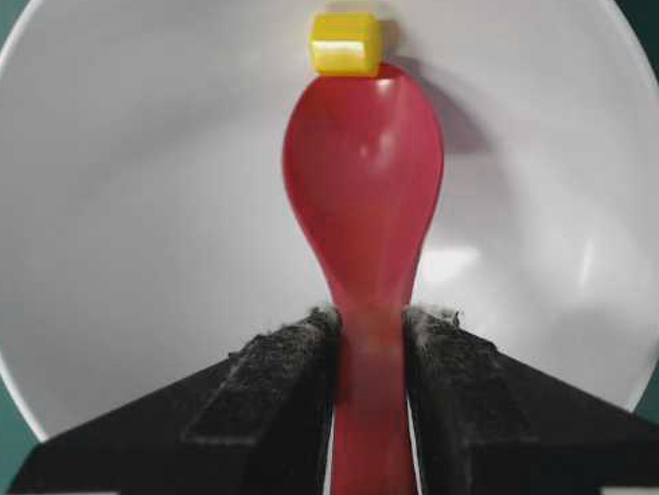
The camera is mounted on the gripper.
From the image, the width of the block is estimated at 1.7 centimetres.
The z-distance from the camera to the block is 19.8 centimetres.
